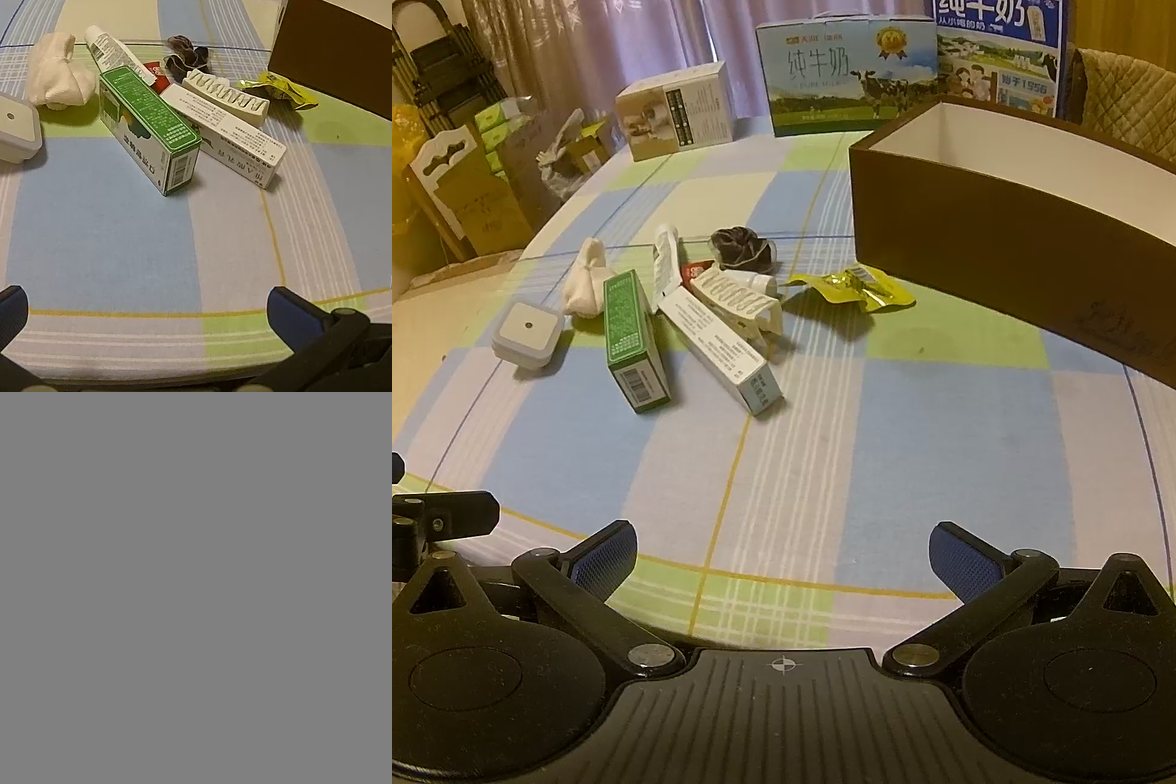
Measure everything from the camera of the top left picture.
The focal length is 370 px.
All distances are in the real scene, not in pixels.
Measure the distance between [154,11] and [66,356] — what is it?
48.0 cm

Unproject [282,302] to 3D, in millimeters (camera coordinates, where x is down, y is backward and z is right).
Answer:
(39, -131, 33)

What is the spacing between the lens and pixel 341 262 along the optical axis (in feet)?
1.018

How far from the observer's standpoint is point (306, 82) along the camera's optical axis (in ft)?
1.469

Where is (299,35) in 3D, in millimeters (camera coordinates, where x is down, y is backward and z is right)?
(-189, -398, 127)

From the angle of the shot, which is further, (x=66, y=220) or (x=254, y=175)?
(x=254, y=175)

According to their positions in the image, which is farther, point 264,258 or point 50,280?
point 264,258

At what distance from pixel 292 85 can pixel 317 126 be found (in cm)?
7.3

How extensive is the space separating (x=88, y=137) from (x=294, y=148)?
0.213 m

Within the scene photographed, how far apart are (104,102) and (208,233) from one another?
155mm

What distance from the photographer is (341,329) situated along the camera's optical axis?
8.6cm

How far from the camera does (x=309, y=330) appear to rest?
107 millimetres

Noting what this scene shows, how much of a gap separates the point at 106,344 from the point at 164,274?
70mm

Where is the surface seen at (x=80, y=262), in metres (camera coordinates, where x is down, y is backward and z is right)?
(0.051, -0.270, -0.088)

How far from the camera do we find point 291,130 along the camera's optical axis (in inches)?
15.64

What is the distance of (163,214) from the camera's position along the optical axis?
307mm

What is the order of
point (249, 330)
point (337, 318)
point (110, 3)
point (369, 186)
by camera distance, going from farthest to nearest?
point (110, 3) > point (369, 186) > point (249, 330) > point (337, 318)

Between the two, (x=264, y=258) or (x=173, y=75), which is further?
(x=173, y=75)

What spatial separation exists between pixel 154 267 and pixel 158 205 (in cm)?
5.6

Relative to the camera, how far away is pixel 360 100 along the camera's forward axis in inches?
17.37

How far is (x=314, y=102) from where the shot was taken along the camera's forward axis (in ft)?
1.413

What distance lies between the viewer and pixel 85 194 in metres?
0.305

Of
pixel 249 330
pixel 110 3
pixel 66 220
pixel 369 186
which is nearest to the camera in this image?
pixel 249 330
